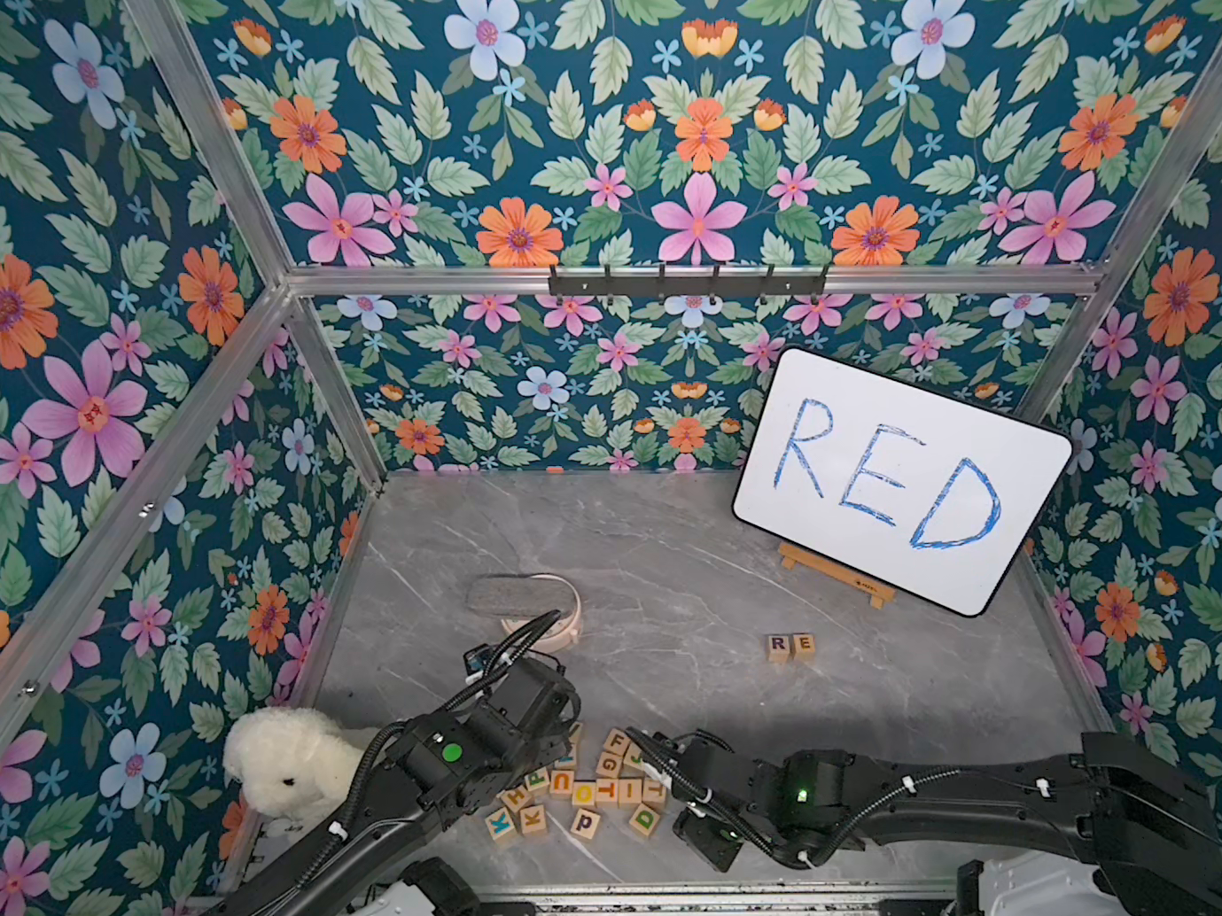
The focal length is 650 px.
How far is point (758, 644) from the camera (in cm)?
100.4
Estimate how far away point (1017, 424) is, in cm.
86.4
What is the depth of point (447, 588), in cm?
107.2
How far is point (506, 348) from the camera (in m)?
1.05
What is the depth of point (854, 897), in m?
0.78
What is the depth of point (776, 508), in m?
1.05
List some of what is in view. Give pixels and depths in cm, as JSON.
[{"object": "whiteboard with RED written", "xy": [935, 498], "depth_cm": 93.6}, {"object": "wooden block purple P", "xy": [585, 825], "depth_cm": 81.0}]
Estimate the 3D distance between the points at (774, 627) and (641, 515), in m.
0.31
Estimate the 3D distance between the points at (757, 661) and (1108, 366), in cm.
69.0
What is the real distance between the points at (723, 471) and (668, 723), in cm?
52.7
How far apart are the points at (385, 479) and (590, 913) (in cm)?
85.2
